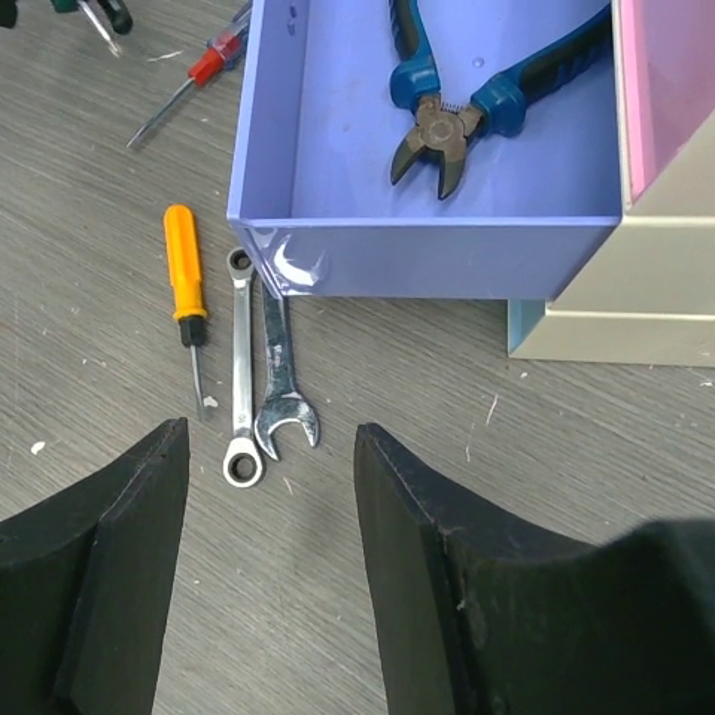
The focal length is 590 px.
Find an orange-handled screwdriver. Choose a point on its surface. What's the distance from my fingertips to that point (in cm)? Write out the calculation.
Where the fingertips would meet: at (269, 434), depth ~ 14.9 cm
Orange-handled screwdriver: at (182, 268), depth ~ 33.7 cm
Ahead = object depth - fingertip depth = 33.7 - 14.9 = 18.8 cm
Right of the fingertips ~ -5.3 cm
Down from the fingertips ~ -7.3 cm
Total distance = sqrt(ahead**2 + right**2 + down**2) = sqrt(18.8**2 + (-5.3)**2 + (-7.3)**2) = 20.9 cm
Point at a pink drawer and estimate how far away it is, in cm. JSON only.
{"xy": [688, 75], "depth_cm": 12.5}
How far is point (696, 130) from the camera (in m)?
0.12
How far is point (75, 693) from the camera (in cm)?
7.1
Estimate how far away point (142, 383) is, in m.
0.34
